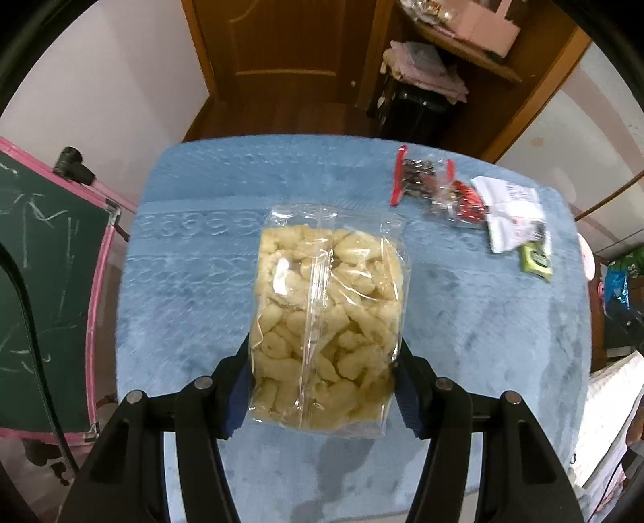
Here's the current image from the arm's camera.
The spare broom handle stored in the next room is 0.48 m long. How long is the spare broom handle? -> The spare broom handle is 0.48 m long.
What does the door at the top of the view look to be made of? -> Brown wood
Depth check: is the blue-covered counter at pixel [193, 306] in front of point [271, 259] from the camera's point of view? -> no
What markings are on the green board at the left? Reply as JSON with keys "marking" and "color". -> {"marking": "scribbled lines", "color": "white"}
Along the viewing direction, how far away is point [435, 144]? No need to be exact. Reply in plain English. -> In camera coordinates, point [435, 144] has a depth of 89 cm.
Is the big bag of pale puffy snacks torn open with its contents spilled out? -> No, the snacks are all still inside the bag.
